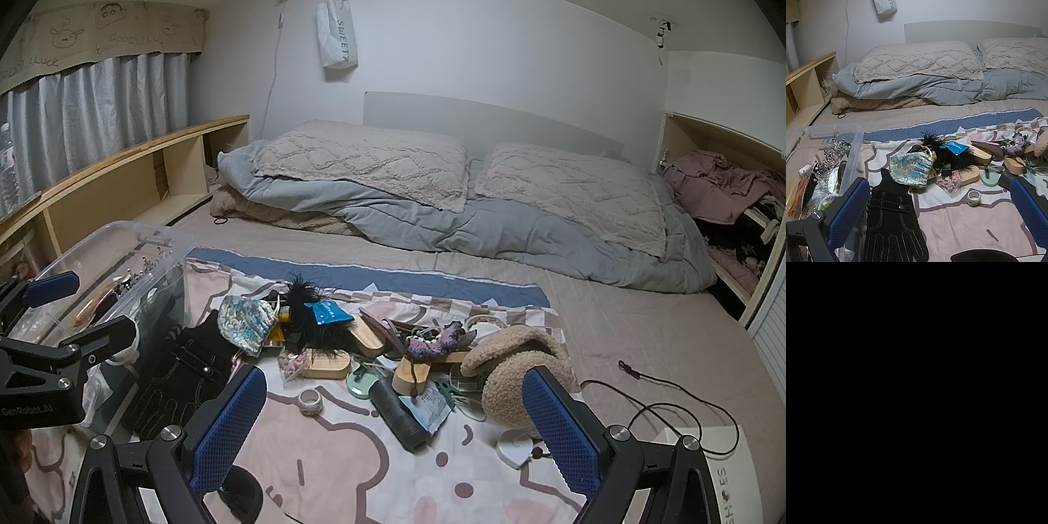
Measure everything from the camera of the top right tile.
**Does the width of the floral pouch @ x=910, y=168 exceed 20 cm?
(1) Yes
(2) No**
(2)

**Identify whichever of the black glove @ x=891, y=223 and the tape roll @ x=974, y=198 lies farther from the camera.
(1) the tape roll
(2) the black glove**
(1)

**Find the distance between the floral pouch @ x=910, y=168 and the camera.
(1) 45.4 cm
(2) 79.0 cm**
(1)

